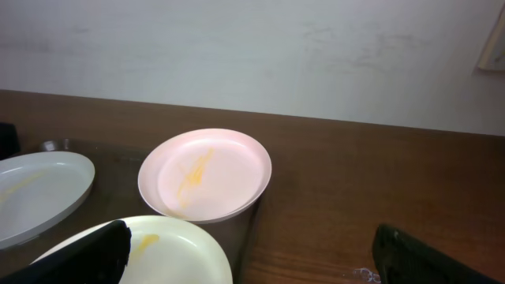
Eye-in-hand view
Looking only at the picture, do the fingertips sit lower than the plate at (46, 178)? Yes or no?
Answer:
Yes
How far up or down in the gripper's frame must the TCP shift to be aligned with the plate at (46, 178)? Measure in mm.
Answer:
139 mm down
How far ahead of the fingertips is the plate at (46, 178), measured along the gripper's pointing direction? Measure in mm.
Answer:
Approximately 249 mm
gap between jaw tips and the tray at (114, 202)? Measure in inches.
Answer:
Approximately 12.3 in
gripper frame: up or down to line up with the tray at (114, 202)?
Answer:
Down
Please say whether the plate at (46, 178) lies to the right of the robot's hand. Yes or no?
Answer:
No
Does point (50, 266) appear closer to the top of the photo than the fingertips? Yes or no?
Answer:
No
